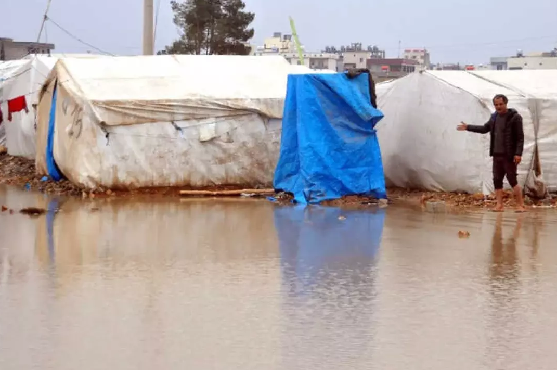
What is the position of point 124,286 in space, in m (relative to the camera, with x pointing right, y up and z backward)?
(-1.30, -0.86, -7.49)

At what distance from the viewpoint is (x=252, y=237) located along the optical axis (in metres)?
10.3

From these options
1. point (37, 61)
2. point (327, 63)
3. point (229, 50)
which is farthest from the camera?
point (327, 63)

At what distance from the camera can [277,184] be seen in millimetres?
14461

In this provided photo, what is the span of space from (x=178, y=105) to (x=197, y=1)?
113 ft

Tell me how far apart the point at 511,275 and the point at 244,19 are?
4176cm

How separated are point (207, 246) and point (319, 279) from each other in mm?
2020

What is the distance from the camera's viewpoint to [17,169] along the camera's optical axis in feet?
59.7

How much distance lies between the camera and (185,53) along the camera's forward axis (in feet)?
154

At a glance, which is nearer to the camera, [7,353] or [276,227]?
[7,353]

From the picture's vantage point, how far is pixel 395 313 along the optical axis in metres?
6.71

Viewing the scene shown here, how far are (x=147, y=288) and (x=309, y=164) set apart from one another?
6649 mm

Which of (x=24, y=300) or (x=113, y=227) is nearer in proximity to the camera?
(x=24, y=300)

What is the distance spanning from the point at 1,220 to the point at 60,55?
11111 mm

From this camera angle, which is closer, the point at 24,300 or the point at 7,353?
the point at 7,353

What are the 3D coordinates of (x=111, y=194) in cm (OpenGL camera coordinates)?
(-271, -16, -1439)

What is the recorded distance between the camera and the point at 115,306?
6.80 meters

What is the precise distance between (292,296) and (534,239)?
413cm

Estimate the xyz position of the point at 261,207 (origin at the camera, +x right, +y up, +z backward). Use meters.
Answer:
(-0.26, -0.33, -13.22)

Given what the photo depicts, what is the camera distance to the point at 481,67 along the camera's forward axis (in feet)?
166

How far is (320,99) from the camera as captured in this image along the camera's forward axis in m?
14.0

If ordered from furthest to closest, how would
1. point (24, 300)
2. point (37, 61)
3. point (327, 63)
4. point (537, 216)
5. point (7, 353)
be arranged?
point (327, 63) > point (37, 61) > point (537, 216) > point (24, 300) > point (7, 353)

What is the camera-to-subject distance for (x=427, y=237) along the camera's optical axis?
10358mm
